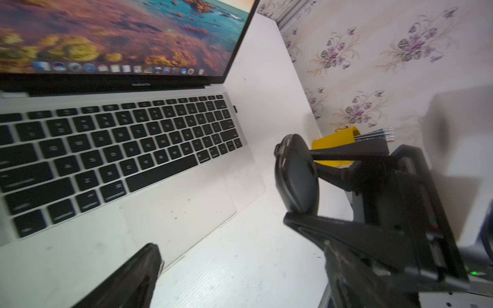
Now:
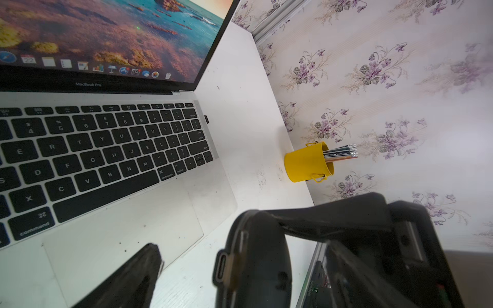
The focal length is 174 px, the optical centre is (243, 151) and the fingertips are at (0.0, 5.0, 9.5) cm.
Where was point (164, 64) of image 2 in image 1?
[198, 61]
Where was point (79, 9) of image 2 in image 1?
[136, 23]
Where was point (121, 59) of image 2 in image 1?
[165, 60]
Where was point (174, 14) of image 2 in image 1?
[206, 15]
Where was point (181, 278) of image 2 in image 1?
[219, 246]
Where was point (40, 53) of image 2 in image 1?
[110, 62]
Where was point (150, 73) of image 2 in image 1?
[186, 70]
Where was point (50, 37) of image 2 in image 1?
[116, 49]
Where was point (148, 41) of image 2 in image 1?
[185, 42]
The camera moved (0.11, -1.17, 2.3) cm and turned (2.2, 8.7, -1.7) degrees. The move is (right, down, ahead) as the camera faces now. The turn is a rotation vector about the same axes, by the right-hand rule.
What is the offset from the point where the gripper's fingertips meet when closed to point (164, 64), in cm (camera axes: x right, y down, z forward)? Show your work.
In image 1: (198, 61)
Lens distortion: small
Corrected for the turn = (198, 61) rotated by (-2.2, -8.7, 1.7) degrees = (172, 63)
Shift in x = 172 - 164 = 8 px, too small to triangulate
Depth by eye ~ 22.9 cm
Right of the camera ~ -10.4 cm
Down from the camera ~ -10.9 cm
From the fingertips = (right, down, depth) - fingertips = (-10.4, -10.9, 22.9) - (0.0, 5.0, 9.5) = (-10.4, -15.9, 13.4) cm
If I closed now, would that point be between the fingertips? no
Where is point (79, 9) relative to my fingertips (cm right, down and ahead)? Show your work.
In image 1: (136, 23)
Lens distortion: small
Corrected for the turn = (136, 23) rotated by (-2.2, -8.7, 1.7) degrees = (104, 16)
Shift in x = 104 - 79 = 25 px
Pixels from centre = 104 - 243 = -139 px
Depth = (focal length * move right - pixels from centre * move ahead) / shift = (174 * 0.11 - (-139) * 2.3) / 25 = (19.14 - (-319.7)) / 25 = 338.84 / 25 = 13.6 cm
Right of the camera ~ -12.9 cm
Down from the camera ~ -10.5 cm
From the fingertips = (right, down, depth) - fingertips = (-12.9, -10.5, 13.6) - (0.0, 5.0, 9.5) = (-12.9, -15.5, 4.1) cm
If I closed now, would that point be between the fingertips? no
